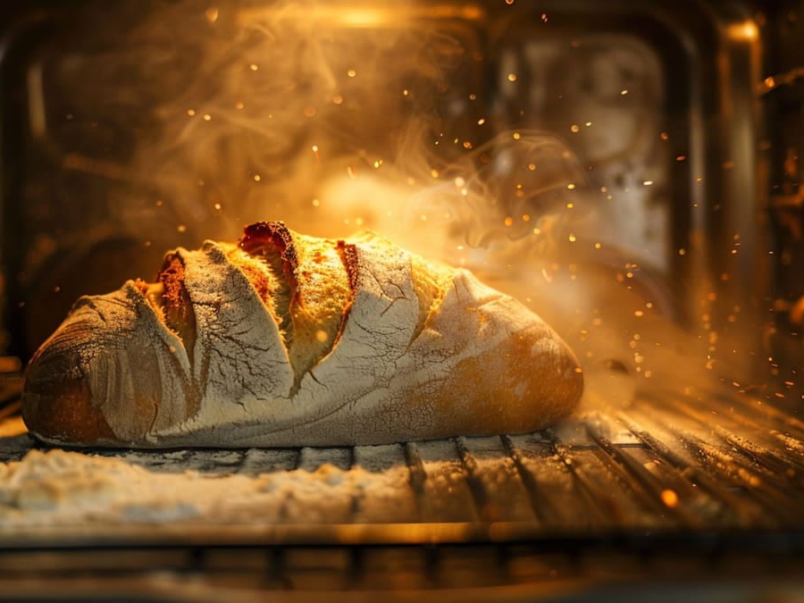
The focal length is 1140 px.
Tell me the actual length of the rounded sourdough loaf seen at column 297, row 351. In centimeters, please. Answer: About 26.0 cm.
